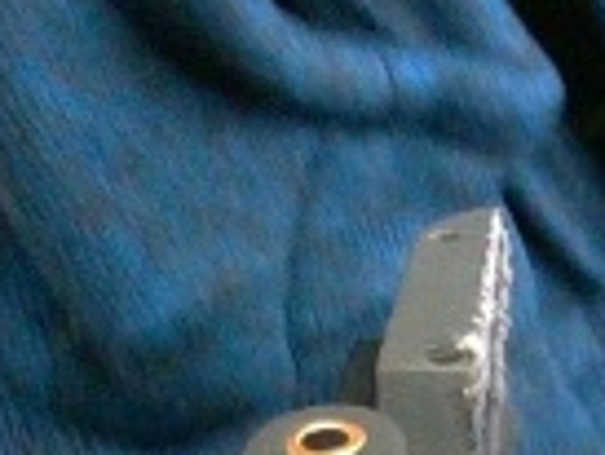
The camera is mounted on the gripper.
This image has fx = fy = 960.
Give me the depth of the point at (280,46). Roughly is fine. Roughly 6 inches from the viewpoint.
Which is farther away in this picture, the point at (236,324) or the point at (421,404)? That would be the point at (236,324).
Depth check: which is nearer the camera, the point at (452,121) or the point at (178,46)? Pretty sure it's the point at (178,46).
